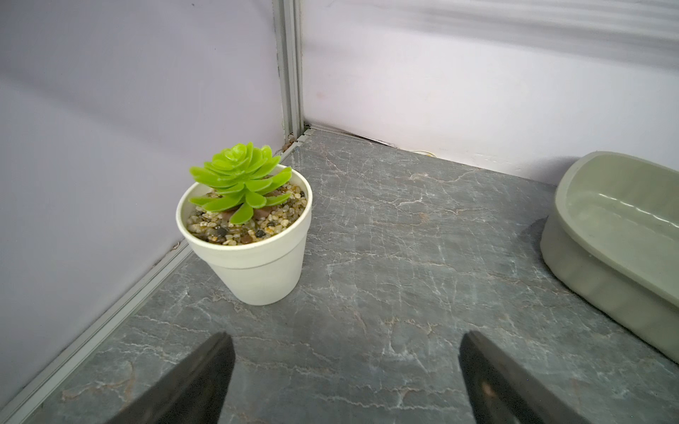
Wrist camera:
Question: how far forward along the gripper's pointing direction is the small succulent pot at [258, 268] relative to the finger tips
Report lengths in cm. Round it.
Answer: Approximately 7cm.

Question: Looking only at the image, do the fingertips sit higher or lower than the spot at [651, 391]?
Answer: Higher.

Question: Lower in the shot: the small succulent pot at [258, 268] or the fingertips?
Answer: The fingertips.

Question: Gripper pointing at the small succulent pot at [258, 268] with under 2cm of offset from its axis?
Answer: No

